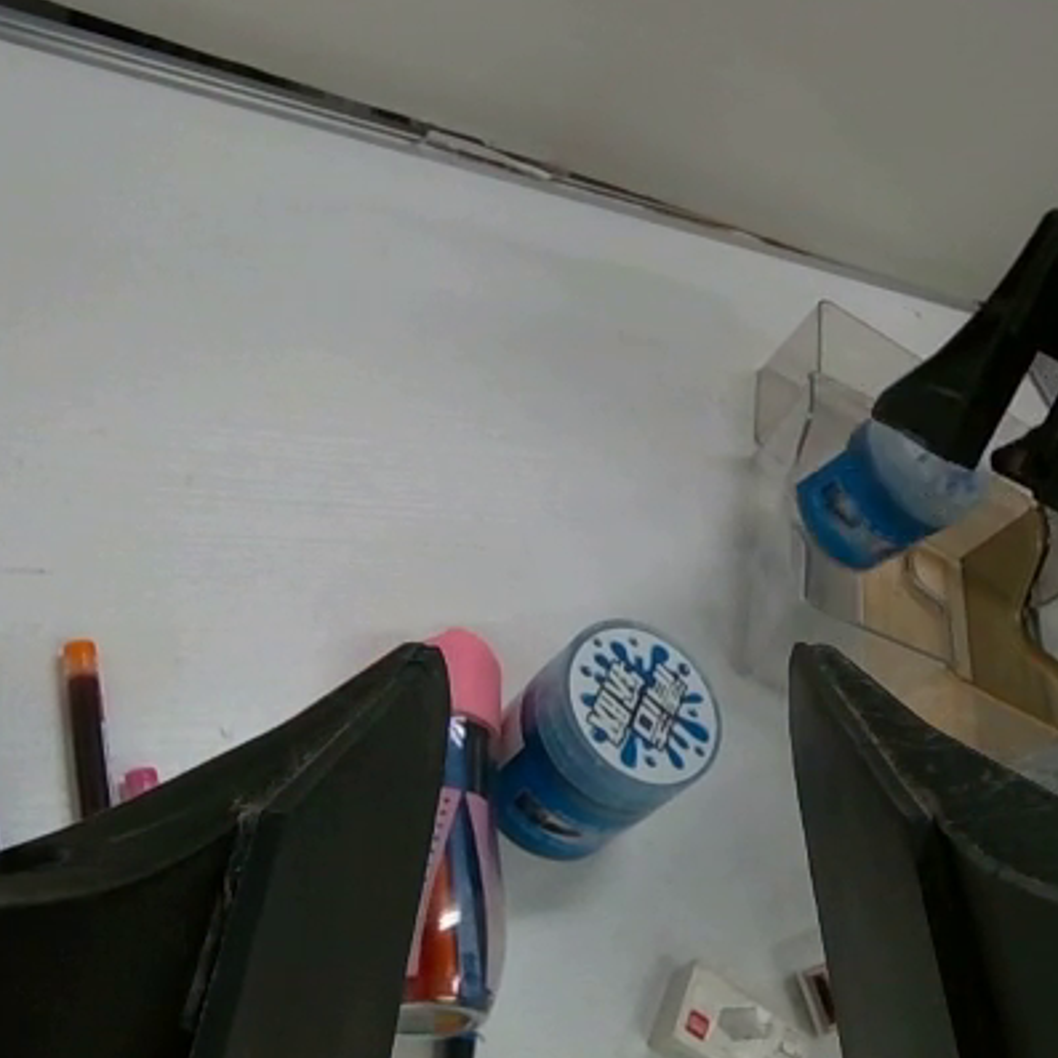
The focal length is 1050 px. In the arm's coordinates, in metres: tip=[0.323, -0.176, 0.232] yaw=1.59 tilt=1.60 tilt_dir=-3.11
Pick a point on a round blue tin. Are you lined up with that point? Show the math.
Round blue tin: pixel (608, 734)
Going straight down, the gripper lands at: (240, 1047)
Offset right in the image ≈ 0.079 m
Offset up in the image ≈ 0.091 m
Image right, in the arm's axes = (cos(yaw), sin(yaw)) = (cos(1.59), sin(1.59)) = (-0.019, 1.000)
Image up, in the arm's axes = (-sin(yaw), cos(yaw)) = (-1.000, -0.019)
Move = offset right × image right + offset up × image up = 0.079 × (-0.019, 1.000) + 0.091 × (-1.000, -0.019) = (-0.093, 0.077) m
New position = tip + move = (0.323, -0.176) + (-0.093, 0.077) = (0.230, -0.099) m
Distance to move = √((-0.093)² + 0.077²) = 0.121 m
Lined up (within 0.02 m)? 0.121 ≥ 0.02, so no
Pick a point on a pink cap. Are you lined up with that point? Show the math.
Pink cap: pixel (473, 667)
Going straight down, the gripper lands at: (240, 1047)
Offset right in the image ≈ 0.040 m
Offset up in the image ≈ 0.119 m
Image right, in the arm's axes = (cos(yaw), sin(yaw)) = (cos(1.59), sin(1.59)) = (-0.019, 1.000)
Image up, in the arm's axes = (-sin(yaw), cos(yaw)) = (-1.000, -0.019)
Move = offset right × image right + offset up × image up = 0.040 × (-0.019, 1.000) + 0.119 × (-1.000, -0.019) = (-0.120, 0.038) m
New position = tip + move = (0.323, -0.176) + (-0.120, 0.038) = (0.203, -0.138) m
Distance to move = √((-0.120)² + 0.038²) = 0.126 m
Lined up (within 0.02 m)? 0.126 ≥ 0.02, so no
